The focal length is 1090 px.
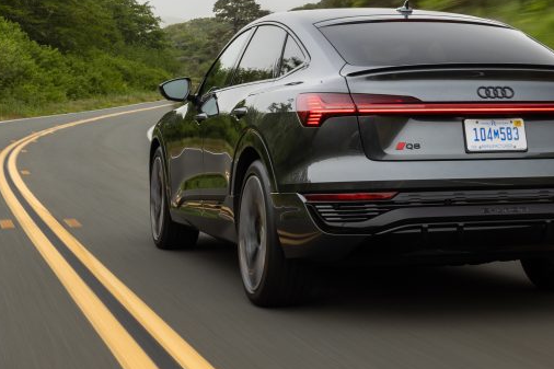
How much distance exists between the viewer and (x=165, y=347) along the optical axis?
5.18 m

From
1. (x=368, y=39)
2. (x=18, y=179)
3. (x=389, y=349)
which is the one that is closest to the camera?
(x=389, y=349)

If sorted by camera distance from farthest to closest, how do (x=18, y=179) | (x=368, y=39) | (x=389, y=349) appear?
(x=18, y=179) → (x=368, y=39) → (x=389, y=349)

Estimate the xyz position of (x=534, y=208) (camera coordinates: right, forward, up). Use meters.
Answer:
(1.26, 5.29, -0.12)

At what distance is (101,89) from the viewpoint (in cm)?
7691

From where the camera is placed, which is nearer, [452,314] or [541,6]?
[452,314]

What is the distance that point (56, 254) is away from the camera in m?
8.40

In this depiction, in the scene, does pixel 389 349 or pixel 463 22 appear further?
pixel 463 22

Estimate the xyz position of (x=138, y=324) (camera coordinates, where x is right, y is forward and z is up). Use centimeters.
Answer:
(-71, 575, -72)

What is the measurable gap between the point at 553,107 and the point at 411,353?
1473mm

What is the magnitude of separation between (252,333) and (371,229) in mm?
786

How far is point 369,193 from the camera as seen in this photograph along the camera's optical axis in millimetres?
5232

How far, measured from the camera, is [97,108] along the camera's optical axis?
5715cm

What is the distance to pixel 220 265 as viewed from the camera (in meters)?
7.83

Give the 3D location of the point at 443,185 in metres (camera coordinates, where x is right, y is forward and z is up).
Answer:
(0.80, 5.21, -0.01)

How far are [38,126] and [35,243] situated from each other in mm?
24783

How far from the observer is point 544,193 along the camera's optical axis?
5.31 m

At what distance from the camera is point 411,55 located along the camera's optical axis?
19.3ft

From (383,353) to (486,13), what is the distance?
1498cm

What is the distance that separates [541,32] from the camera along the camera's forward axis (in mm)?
15264

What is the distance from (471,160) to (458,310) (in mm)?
959

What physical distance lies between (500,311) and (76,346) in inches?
85.4
